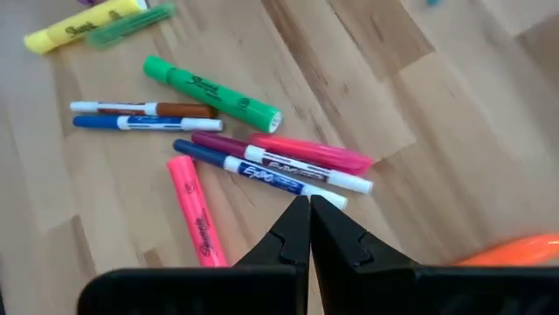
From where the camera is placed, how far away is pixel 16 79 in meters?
0.278

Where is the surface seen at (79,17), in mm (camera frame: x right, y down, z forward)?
(-182, -126, 250)

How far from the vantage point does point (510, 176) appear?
0.175 meters

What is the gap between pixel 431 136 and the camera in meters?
0.188

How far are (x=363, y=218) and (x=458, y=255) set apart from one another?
0.060 metres

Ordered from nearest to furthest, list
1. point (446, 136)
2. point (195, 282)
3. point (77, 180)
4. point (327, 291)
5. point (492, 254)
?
point (195, 282), point (327, 291), point (492, 254), point (446, 136), point (77, 180)

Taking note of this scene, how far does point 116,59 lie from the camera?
255 mm

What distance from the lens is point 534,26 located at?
184 millimetres

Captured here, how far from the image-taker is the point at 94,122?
23.8 cm

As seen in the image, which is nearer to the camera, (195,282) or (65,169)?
(195,282)

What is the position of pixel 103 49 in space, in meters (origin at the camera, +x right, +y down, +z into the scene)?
(-0.167, -0.101, 0.260)

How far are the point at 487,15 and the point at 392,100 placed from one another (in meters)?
0.086

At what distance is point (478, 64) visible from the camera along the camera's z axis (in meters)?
0.188

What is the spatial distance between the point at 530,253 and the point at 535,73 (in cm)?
11.2

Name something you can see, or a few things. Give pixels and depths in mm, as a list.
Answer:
- scattered markers (262,166): 202 mm

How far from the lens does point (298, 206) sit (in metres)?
0.094

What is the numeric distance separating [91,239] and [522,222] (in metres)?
0.311

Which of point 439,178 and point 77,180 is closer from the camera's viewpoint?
point 439,178
